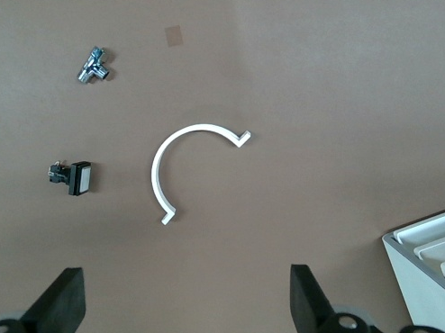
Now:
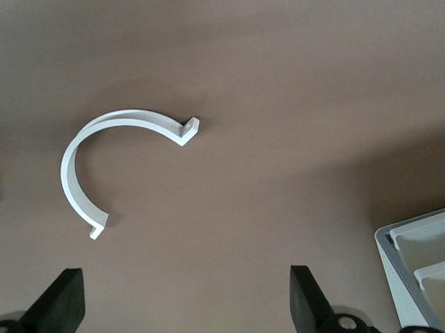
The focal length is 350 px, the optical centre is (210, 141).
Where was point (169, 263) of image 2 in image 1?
[217, 260]
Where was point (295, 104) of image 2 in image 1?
[314, 126]
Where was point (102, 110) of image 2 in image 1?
[186, 124]
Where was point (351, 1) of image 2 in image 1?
[345, 61]
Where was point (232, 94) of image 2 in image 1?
[273, 117]
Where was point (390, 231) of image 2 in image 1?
[395, 235]
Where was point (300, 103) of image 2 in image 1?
[317, 125]
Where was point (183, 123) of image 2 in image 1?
[239, 135]
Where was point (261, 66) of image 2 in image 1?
[291, 98]
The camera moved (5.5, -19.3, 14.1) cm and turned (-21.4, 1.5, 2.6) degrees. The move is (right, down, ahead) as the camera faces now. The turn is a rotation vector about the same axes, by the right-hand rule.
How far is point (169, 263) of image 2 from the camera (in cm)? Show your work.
In image 1: (217, 260)
Lens distortion: small
With the camera's turn undone = (217, 260) rotated by (21.4, -1.5, -2.6) degrees = (210, 125)
Shift in y = 125 - 263 = -138 px
Pixels from centre = 125 - 141 = -16 px
Depth = (focal length · move down - pixels from centre · move ahead) / shift = (350 · (-19.3) - (-16) · 14.1) / (-138) = (-6755 - (-225.6)) / (-138) = -6529.4 / (-138) = 47.3 cm
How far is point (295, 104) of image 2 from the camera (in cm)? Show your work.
In image 1: (314, 126)
Lens distortion: small
With the camera's turn undone = (314, 126) rotated by (21.4, -1.5, -2.6) degrees = (309, -18)
Shift in y = -18 - 104 = -122 px
Pixels from centre = -18 - 141 = -159 px
Depth = (focal length · move down - pixels from centre · move ahead) / shift = (350 · (-19.3) - (-159) · 14.1) / (-122) = (-6755 - (-2241.9)) / (-122) = -4513.1 / (-122) = 37.0 cm
